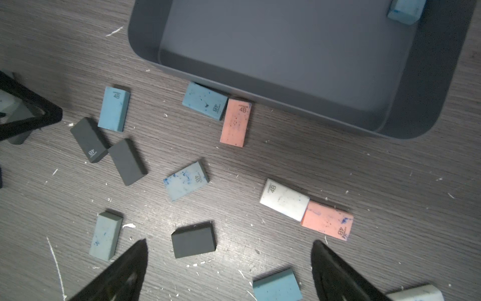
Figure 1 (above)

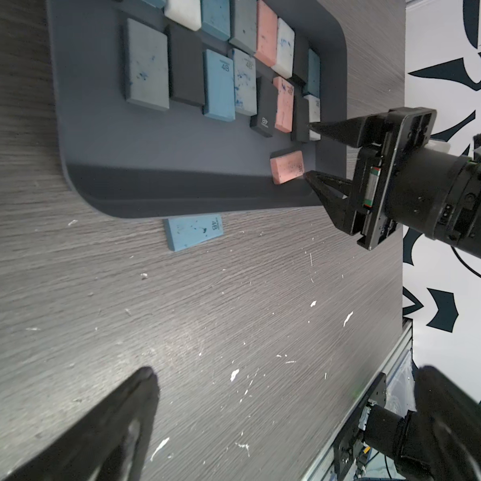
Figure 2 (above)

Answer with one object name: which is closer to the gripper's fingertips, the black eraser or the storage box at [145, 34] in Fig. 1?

black eraser

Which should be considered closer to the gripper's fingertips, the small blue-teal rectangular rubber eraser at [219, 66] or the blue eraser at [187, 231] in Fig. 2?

blue eraser

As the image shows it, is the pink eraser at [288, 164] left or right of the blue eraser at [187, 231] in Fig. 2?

right

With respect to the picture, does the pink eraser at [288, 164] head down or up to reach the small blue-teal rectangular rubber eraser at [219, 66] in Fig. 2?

up

